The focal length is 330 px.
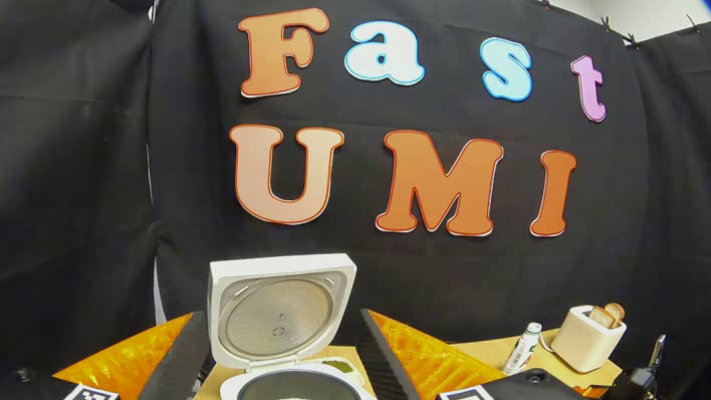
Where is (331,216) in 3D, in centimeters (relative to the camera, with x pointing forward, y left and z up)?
(90.6, 6.6, -5.3)

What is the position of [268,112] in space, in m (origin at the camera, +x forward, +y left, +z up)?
(0.863, 0.242, 0.287)

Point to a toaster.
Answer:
(586, 337)

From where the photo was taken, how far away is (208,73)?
847 mm

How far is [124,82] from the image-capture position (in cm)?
67.3

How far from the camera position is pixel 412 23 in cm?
85.1

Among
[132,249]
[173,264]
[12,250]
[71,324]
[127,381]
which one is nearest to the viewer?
[127,381]

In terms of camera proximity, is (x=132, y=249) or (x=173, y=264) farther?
(x=173, y=264)

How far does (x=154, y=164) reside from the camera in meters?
0.840

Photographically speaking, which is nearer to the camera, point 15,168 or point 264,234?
point 15,168

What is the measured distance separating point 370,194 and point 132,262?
0.734 metres

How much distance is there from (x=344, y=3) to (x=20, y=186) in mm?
1034

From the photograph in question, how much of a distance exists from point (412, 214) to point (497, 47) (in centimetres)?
67.5

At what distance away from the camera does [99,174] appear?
61.6cm

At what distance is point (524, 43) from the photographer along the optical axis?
0.874 meters

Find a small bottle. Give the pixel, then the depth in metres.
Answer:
(523, 347), 0.633 metres

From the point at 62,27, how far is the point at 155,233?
0.753 meters

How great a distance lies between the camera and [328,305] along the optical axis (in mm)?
526

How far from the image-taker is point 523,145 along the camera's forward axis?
90.7 centimetres
